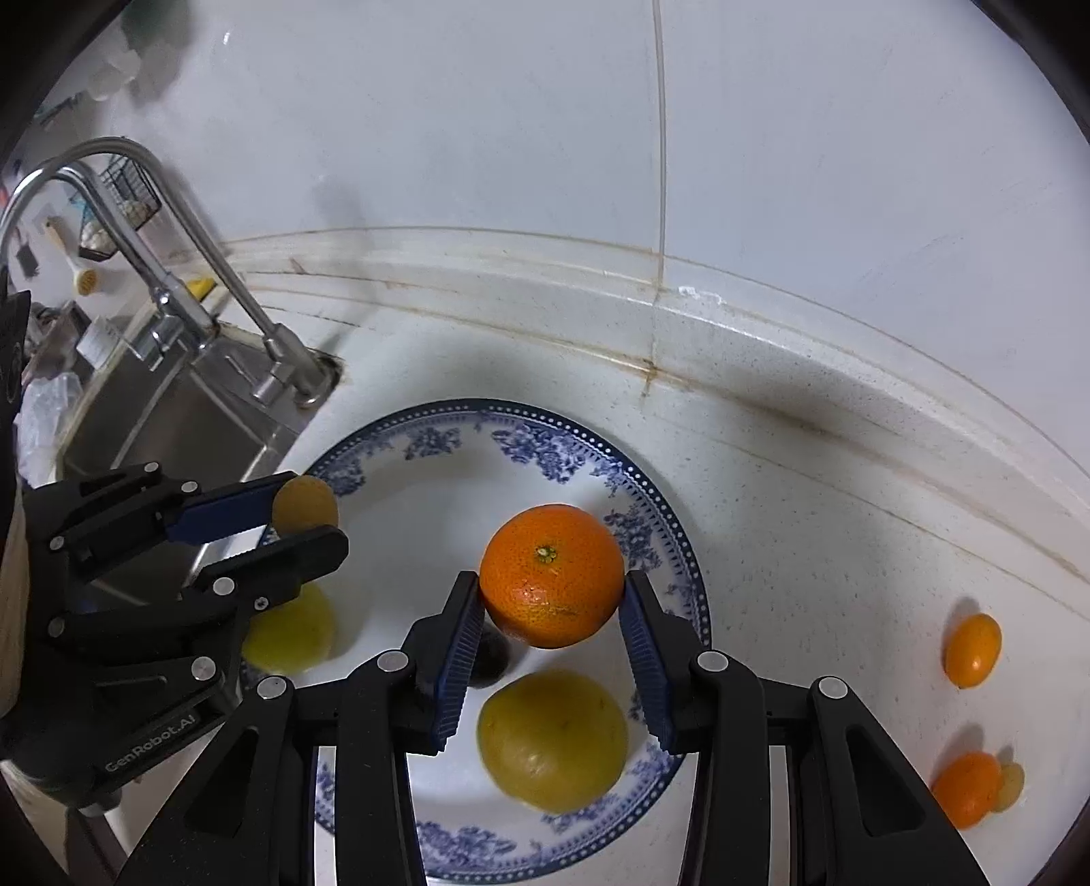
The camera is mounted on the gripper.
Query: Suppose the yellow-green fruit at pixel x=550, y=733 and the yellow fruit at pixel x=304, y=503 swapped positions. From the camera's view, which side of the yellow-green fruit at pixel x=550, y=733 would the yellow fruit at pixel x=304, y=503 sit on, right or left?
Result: Right.
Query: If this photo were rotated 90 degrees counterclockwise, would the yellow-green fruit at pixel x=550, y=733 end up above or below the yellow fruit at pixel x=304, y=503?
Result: Above.
